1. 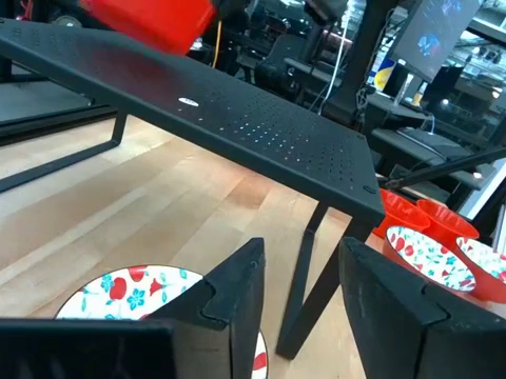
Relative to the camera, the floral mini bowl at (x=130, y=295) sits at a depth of 23.2 centimeters.
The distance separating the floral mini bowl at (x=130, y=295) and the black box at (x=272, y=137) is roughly 15.2 centimeters.
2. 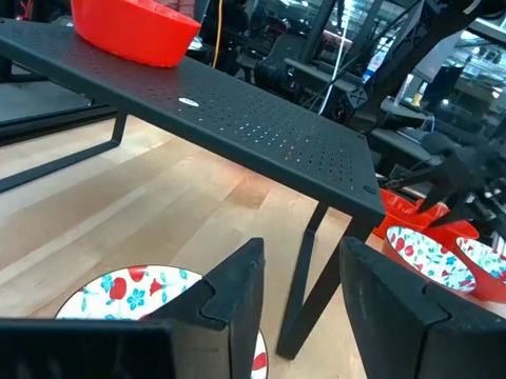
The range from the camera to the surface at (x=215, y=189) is 48.5 centimeters.
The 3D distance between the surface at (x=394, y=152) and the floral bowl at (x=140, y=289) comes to 93.3 centimeters.
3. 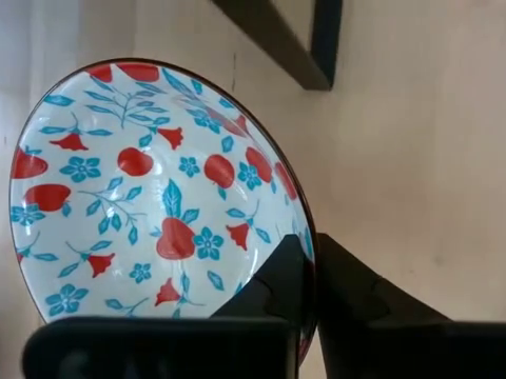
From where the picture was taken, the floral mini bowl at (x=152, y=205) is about 14.7 centimeters away.
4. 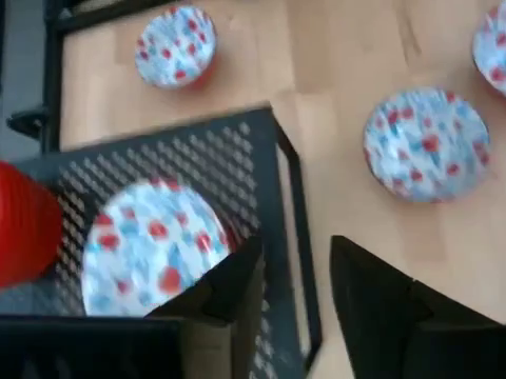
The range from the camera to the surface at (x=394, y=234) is 38.5 centimeters.
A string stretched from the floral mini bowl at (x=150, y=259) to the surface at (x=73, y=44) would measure 51.1 centimeters.
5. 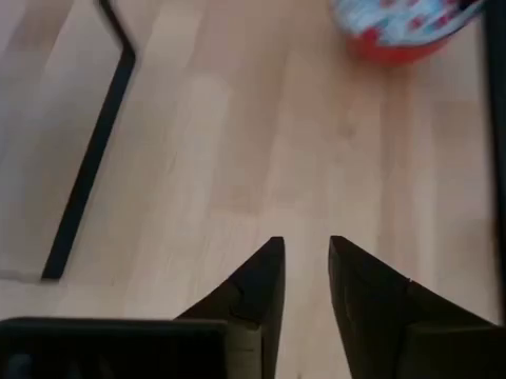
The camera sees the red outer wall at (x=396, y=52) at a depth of 28.4 centimeters.
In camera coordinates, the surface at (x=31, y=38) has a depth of 35.0 centimeters.
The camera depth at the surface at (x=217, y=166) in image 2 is 55.1 centimeters.
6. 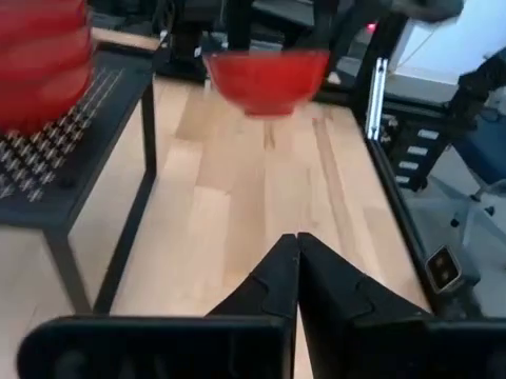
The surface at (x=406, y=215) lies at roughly 48.9 centimeters from the camera.
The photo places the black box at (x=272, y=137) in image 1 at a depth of 26.4 centimeters.
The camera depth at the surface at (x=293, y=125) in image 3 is 19.9 centimeters.
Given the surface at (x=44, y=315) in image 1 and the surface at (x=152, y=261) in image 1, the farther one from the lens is the surface at (x=152, y=261) in image 1.
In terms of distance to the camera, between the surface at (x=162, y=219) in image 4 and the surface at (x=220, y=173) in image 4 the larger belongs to the surface at (x=220, y=173) in image 4.
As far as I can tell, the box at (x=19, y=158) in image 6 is 22.7 centimeters from the camera.
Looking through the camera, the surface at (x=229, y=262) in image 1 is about 8.4 centimeters away.
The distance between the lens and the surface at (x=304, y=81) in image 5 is 32.6 centimeters.
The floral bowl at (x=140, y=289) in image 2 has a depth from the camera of 23.5 centimeters.
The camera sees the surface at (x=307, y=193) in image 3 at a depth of 19.9 centimeters.
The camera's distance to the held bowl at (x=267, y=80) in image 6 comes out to 27.2 centimeters.
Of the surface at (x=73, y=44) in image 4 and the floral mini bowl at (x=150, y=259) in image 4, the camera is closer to the floral mini bowl at (x=150, y=259) in image 4.
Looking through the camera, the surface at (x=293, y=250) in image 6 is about 9.3 centimeters away.
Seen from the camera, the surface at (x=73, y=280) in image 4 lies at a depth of 31.5 centimeters.
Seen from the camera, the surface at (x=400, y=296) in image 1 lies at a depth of 6.5 centimeters.
